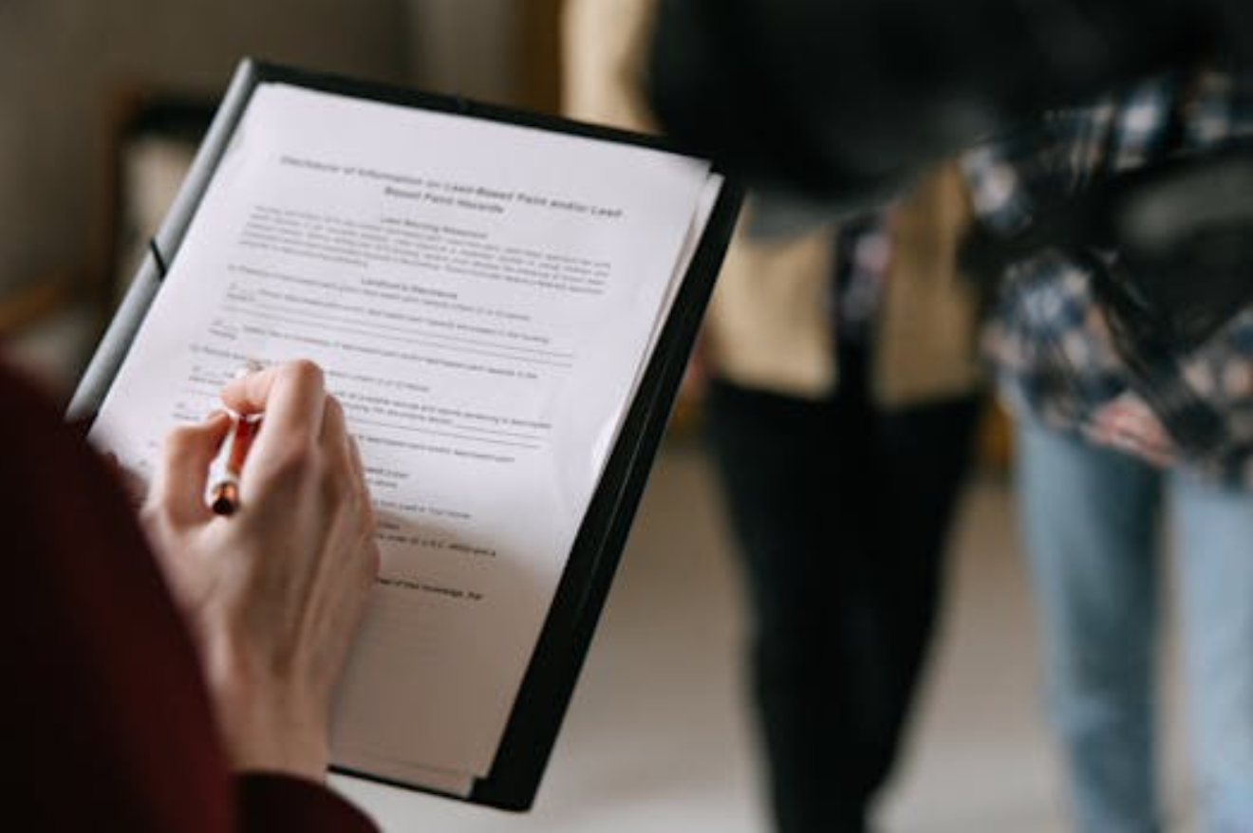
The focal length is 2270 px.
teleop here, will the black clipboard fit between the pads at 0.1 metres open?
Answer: no
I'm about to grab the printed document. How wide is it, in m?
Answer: 0.24 metres
